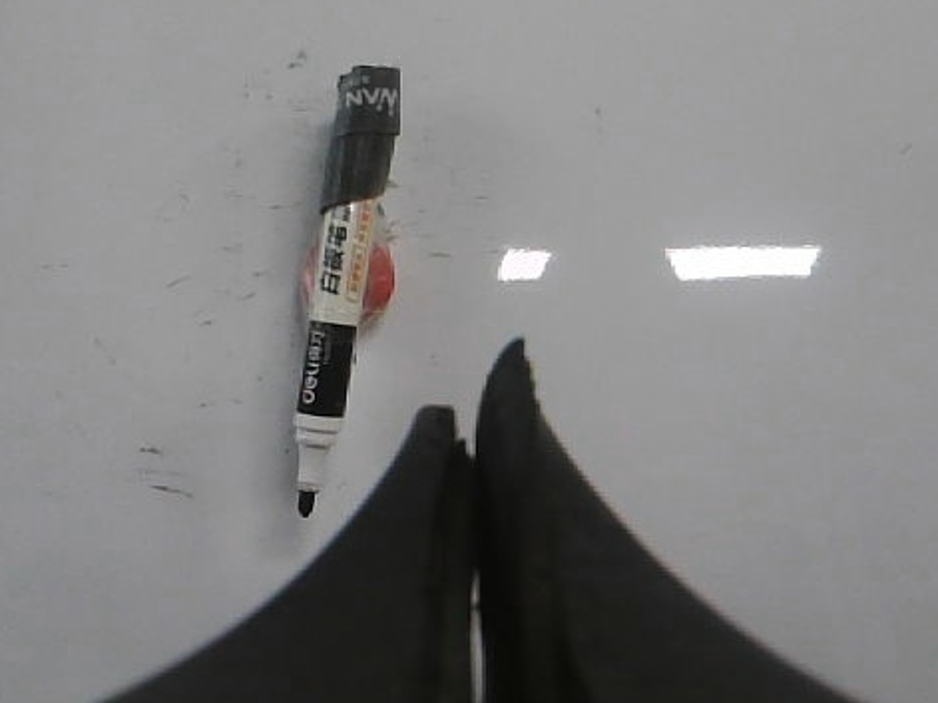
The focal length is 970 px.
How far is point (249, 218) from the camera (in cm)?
32.4
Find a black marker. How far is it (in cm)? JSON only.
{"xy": [369, 90], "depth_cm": 29.9}
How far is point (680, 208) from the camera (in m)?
0.34
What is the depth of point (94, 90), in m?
0.32
